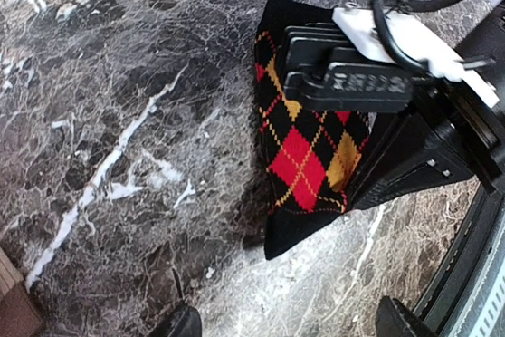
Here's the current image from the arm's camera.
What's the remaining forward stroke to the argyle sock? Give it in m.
0.114 m
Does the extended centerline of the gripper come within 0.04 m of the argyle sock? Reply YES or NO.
YES
